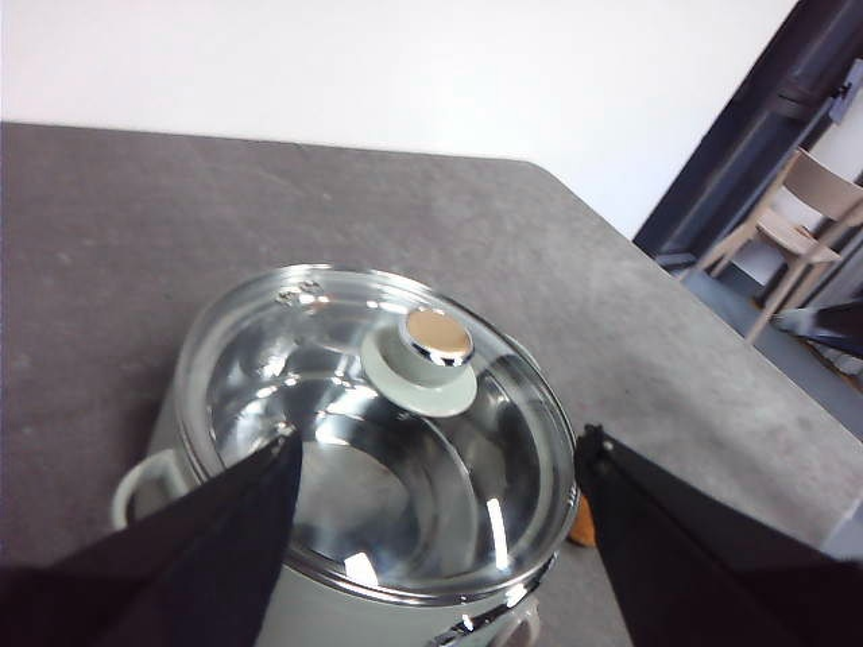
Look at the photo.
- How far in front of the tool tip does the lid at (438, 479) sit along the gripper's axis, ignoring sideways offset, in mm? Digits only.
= 273
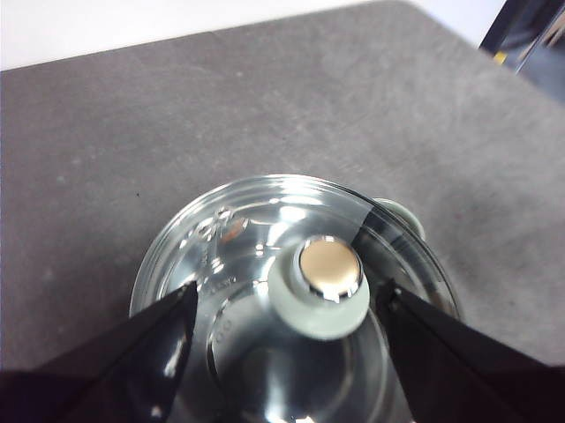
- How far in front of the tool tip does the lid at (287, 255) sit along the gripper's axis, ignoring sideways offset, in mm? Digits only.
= 130
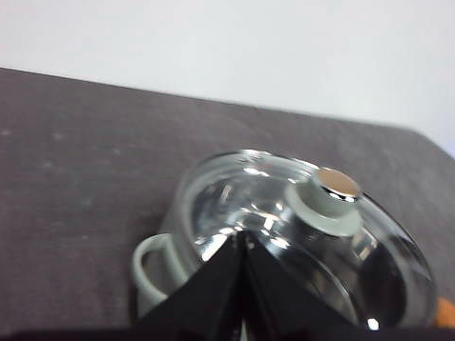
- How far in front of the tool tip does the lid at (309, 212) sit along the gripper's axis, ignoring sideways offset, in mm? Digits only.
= 195
